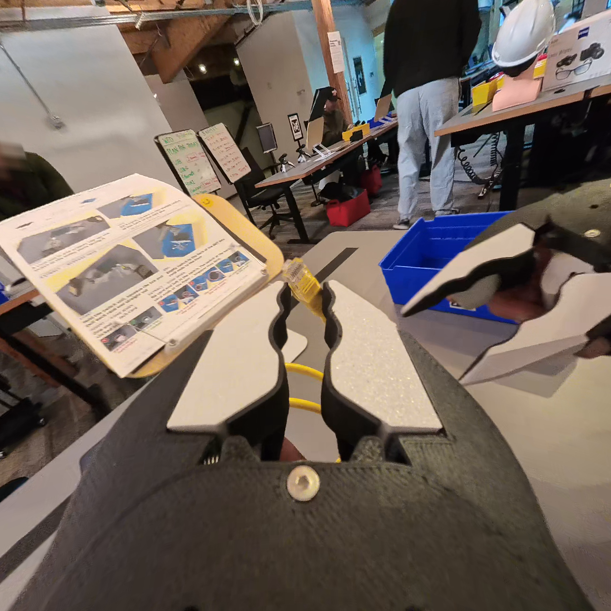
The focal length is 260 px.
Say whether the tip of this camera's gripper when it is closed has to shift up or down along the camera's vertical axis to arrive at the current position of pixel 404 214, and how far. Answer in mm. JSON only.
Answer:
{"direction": "up", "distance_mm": 821}

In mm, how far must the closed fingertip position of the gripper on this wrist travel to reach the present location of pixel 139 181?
609

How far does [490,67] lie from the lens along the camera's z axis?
450.3 centimetres

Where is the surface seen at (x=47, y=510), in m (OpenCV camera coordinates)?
(-0.433, 0.345, 0.430)

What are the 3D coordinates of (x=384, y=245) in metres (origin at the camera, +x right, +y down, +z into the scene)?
(0.237, -0.179, 0.767)

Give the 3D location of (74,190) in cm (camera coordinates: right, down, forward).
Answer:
(-309.4, -153.5, 343.0)

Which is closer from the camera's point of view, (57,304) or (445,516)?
(445,516)

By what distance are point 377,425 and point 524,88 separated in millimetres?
1919

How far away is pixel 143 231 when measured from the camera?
451mm

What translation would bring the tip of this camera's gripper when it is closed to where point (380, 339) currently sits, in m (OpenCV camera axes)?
(0.026, 0.022, -0.054)

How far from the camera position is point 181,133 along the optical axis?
1.37m

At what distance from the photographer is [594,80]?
1.17m

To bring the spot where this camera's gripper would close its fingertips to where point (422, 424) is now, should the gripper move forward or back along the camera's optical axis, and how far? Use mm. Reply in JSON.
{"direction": "back", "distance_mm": 80}

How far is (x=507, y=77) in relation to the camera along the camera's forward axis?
126.3 centimetres

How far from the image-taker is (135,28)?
4403 mm

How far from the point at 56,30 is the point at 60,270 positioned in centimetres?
495.1

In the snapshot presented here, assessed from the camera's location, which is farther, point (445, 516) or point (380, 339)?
point (380, 339)

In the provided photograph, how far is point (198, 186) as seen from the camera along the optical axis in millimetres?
1446

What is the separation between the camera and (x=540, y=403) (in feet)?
1.03

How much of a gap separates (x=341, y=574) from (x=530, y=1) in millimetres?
1904

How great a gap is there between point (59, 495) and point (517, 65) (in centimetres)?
213.2

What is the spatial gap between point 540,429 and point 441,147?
6.613 ft

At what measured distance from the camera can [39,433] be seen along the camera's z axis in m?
1.75

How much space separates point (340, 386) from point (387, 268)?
0.48m

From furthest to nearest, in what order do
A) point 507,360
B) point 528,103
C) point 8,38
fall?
point 8,38 > point 528,103 > point 507,360

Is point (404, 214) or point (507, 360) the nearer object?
point (507, 360)

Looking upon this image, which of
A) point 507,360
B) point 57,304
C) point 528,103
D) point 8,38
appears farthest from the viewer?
point 8,38
